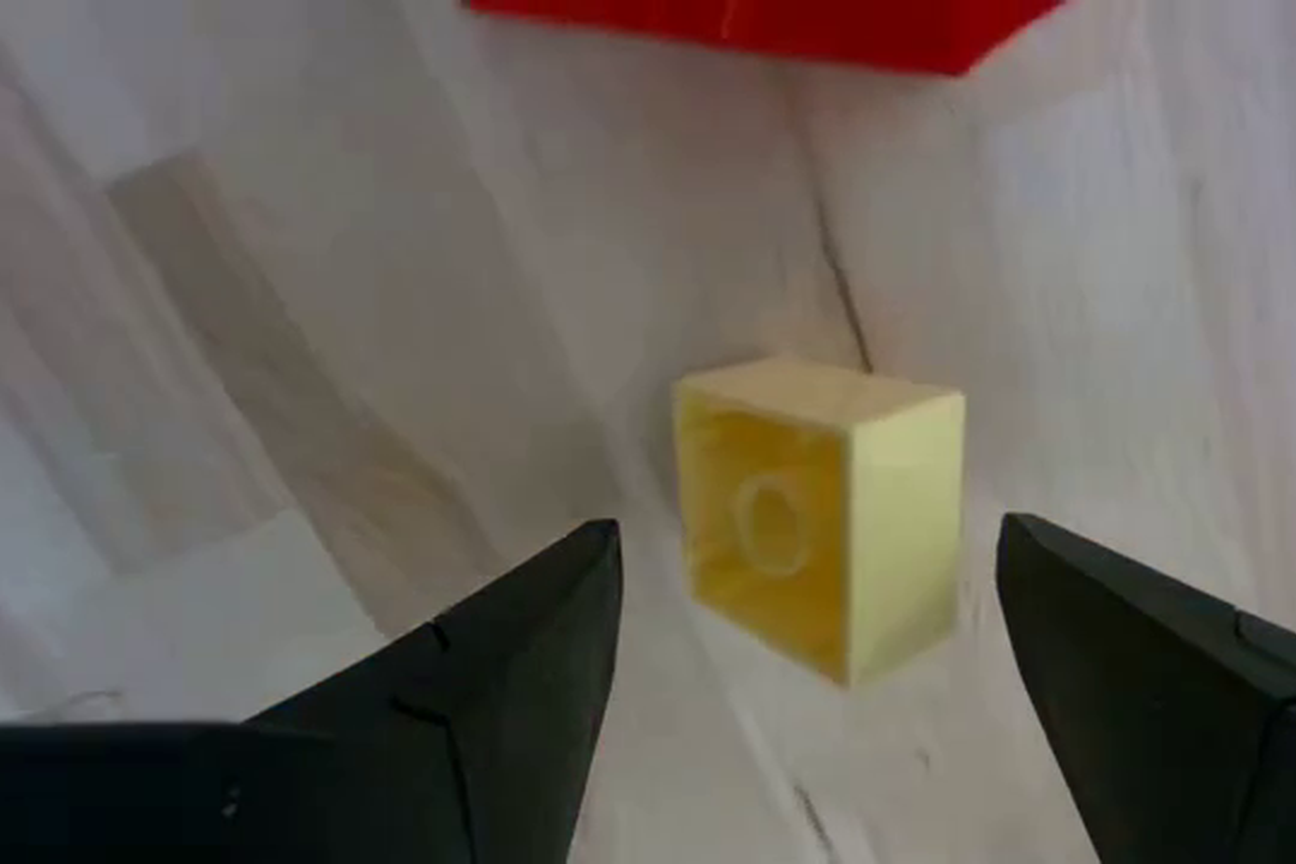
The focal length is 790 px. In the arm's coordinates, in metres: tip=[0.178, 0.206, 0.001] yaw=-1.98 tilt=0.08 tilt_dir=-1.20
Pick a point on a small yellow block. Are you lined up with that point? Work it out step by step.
Small yellow block: at (817, 510)
Spot straight below the gripper: (831, 563)
Offset right in the image ~ -0.005 m
Offset up in the image ~ 0.016 m
Image right, in the arm's axes = (cos(yaw), sin(yaw)) = (cos(-1.98), sin(-1.98)) = (-0.398, -0.917)
Image up, in the arm's axes = (-sin(yaw), cos(yaw)) = (0.917, -0.398)
Move = offset right * image right + offset up * image up = -0.005 * (-0.398, -0.917) + 0.016 * (0.917, -0.398) = (0.017, -0.002) m
Target = tip + move = (0.178, 0.206) + (0.017, -0.002) = (0.195, 0.204) m
Distance to move = sqrt(0.017**2 + (-0.002)**2) = 0.017 m
Lined up (within 0.02 m)? 0.017 < 0.02, so yes
